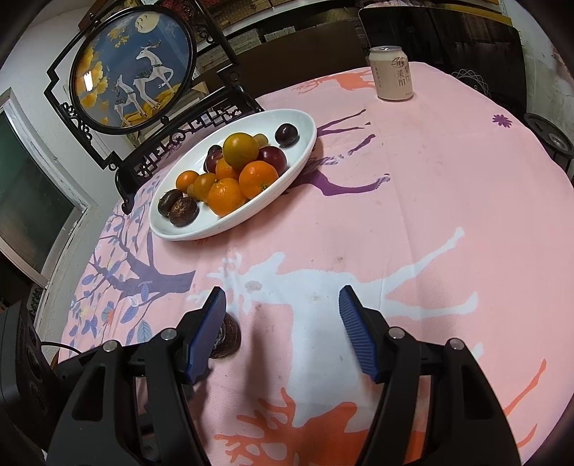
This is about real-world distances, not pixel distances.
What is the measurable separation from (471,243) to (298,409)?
166mm

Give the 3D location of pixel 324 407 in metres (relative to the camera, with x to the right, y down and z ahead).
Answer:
(0.025, 0.106, 0.103)

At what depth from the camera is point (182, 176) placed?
0.280 m

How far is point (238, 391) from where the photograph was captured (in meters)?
0.127

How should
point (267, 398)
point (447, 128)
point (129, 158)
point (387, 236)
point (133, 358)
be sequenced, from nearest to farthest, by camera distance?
1. point (133, 358)
2. point (267, 398)
3. point (387, 236)
4. point (447, 128)
5. point (129, 158)

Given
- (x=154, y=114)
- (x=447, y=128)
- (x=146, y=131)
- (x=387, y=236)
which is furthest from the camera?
(x=146, y=131)

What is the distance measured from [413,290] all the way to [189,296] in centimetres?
19.5

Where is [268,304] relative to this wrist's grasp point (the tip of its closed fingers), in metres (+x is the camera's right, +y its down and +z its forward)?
(-0.013, 0.018, 0.034)

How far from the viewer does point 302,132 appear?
0.264 meters

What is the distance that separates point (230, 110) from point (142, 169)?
0.257m

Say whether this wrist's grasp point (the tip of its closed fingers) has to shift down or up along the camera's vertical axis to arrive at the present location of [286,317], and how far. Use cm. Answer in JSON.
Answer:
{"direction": "down", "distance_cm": 2.4}

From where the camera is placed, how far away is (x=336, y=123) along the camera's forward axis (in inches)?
11.01

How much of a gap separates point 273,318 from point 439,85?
1.522ft

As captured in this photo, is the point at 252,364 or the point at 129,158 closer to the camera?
the point at 252,364

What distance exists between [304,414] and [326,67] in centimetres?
118.2

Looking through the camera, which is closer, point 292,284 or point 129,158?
point 292,284

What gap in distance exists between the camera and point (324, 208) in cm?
19.8

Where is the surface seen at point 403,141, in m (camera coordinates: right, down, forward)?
(0.135, -0.105, 0.208)

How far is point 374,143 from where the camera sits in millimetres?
224

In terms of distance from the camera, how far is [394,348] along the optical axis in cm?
6.8

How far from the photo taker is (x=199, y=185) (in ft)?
0.803

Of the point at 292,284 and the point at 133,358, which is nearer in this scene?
the point at 133,358

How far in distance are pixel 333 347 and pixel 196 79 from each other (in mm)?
1324

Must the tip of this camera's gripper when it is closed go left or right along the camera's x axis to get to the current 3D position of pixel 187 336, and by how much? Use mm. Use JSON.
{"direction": "left", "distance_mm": 40}

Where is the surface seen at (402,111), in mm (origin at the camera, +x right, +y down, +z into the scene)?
(169, -175, 247)

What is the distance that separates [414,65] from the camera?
1.161 ft

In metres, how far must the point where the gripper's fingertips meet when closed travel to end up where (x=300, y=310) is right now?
0.030
